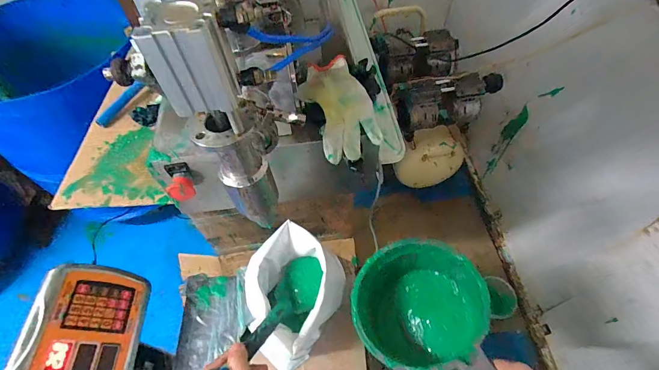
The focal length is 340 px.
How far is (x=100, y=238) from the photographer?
4.564 ft

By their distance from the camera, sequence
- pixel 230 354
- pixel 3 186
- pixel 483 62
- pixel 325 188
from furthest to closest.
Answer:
pixel 3 186
pixel 483 62
pixel 325 188
pixel 230 354

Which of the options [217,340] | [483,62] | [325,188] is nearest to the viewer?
[217,340]

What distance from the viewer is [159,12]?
0.19 metres

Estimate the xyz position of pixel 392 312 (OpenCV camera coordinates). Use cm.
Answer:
(10.6, 21.4, 56.6)

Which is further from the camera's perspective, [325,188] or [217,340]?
[325,188]

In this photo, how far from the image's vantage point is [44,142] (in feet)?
3.34

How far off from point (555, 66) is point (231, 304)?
108.5 cm

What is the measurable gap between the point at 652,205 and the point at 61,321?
1157 millimetres

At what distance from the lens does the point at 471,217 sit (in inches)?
52.99

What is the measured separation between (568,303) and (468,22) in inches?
48.61

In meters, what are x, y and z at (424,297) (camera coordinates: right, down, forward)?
(0.157, 0.187, 0.558)

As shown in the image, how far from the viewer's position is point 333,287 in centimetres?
54.3

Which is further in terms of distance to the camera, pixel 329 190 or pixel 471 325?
pixel 329 190

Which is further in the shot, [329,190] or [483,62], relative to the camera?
[483,62]

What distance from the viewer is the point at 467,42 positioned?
5.279 ft

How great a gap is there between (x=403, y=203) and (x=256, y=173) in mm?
1126

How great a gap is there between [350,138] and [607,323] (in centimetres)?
90.8

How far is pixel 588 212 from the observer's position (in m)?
0.92

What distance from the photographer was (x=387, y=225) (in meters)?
1.35

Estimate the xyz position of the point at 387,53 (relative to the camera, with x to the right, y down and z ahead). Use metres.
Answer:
(0.220, -0.501, 1.280)

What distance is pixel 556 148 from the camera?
1.06m

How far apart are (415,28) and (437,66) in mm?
241
